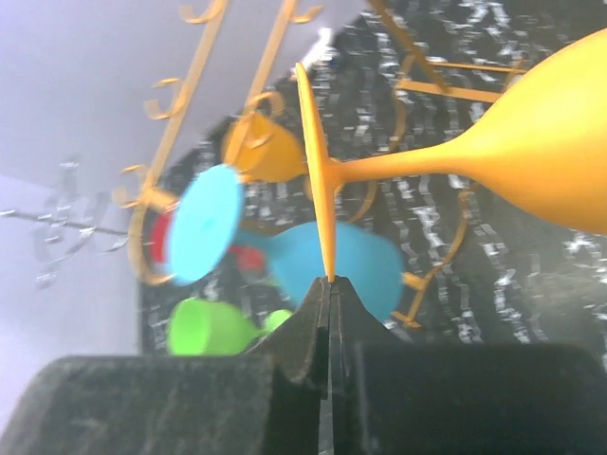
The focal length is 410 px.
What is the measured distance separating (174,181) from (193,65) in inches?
11.92

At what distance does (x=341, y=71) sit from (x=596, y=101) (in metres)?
0.618

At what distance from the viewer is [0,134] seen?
846mm

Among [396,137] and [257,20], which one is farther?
[257,20]

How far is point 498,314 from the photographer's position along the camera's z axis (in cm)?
44.1

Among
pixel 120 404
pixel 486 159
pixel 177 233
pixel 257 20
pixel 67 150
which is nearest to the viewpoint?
pixel 120 404

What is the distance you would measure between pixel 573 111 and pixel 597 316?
1.164 feet

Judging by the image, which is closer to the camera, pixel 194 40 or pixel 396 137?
pixel 396 137

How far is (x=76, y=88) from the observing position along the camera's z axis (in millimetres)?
770

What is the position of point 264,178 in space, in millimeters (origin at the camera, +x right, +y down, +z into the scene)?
(-51, -65, 559)

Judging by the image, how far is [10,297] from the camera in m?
0.873

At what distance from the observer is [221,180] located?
0.258 meters

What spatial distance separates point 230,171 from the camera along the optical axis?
0.832ft

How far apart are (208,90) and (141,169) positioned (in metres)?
0.305

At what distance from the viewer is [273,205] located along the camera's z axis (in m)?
0.729

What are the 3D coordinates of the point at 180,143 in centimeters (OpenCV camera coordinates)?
(-27.1, -18.7, 94.1)

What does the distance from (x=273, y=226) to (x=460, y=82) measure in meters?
0.371

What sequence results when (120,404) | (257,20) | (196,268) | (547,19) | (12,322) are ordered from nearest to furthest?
(120,404) < (196,268) < (547,19) < (257,20) < (12,322)

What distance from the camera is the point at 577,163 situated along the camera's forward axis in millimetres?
120

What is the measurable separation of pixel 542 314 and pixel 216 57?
2.155 ft

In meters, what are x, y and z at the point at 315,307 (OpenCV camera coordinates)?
(0.004, 0.022, 0.113)

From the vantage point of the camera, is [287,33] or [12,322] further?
[12,322]

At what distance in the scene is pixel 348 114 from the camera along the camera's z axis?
659 mm
